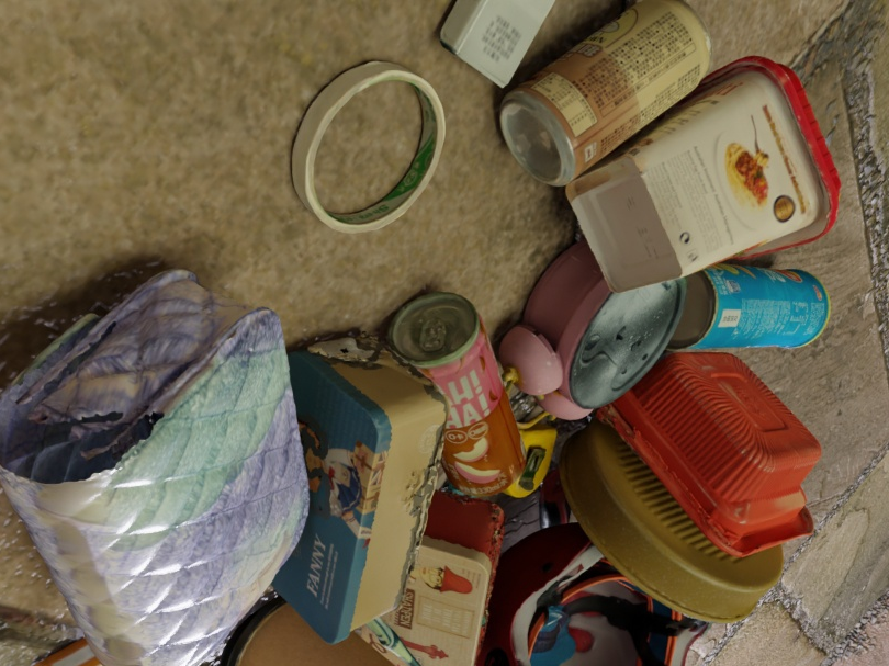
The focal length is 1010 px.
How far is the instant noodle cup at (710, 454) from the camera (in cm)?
79.2
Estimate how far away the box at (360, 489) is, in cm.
58.9
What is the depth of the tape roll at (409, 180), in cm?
49.9
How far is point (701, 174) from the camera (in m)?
0.549
